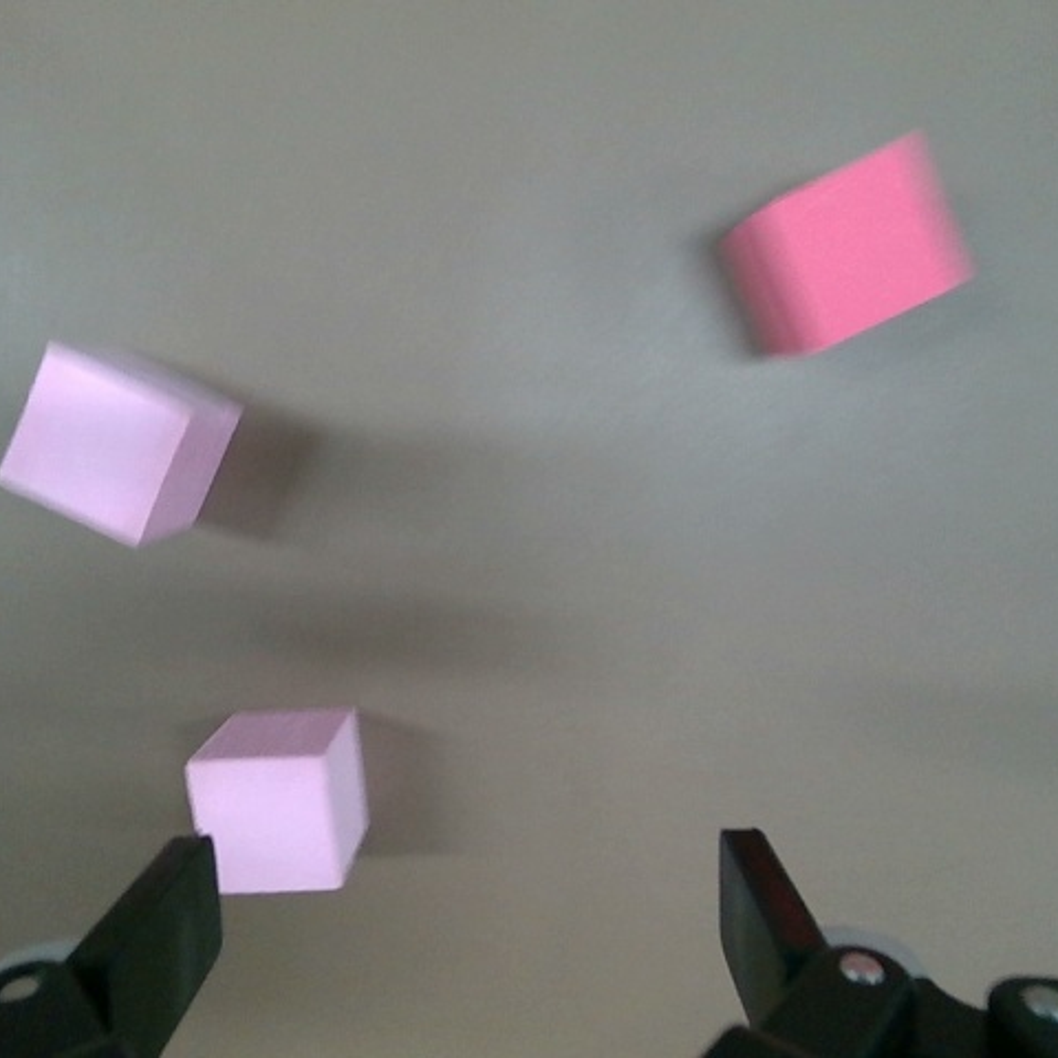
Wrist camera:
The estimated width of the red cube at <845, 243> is 60 mm.
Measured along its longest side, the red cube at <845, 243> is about 104 mm.
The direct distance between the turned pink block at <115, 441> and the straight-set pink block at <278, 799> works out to 164 mm.
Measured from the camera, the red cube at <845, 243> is 324 mm away.
